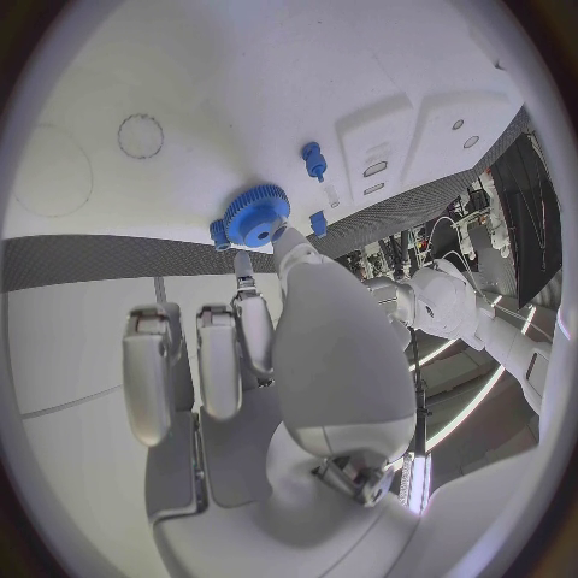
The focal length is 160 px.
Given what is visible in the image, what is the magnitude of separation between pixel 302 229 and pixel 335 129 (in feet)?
0.501

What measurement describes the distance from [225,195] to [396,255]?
781 mm

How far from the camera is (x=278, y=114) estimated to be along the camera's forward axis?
6.6 centimetres

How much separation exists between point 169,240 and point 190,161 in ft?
0.326

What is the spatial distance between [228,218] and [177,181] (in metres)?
0.050

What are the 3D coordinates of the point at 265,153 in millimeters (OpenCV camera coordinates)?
(-12, -69, 90)

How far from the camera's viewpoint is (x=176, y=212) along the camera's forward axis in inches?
4.23

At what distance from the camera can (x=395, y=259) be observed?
64.5cm

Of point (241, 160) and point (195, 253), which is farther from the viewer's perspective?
point (195, 253)

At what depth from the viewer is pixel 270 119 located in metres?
0.068

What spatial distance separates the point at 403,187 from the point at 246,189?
0.204 metres

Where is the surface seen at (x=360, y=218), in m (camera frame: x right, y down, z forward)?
(0.143, -0.106, 0.274)

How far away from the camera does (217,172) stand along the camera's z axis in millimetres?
90

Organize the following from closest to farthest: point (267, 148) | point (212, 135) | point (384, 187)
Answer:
point (212, 135) < point (267, 148) < point (384, 187)

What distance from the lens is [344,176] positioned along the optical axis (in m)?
0.133

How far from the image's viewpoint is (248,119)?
0.210 feet

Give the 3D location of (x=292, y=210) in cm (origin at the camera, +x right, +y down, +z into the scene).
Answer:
(0.9, -7.1, 17.3)

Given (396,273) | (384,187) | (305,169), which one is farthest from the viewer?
(396,273)

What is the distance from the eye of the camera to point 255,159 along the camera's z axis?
0.092 metres

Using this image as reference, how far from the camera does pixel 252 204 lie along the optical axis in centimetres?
11.8

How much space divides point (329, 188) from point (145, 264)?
23.2 centimetres

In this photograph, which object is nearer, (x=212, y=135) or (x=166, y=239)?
(x=212, y=135)

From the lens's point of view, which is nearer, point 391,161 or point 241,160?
point 241,160
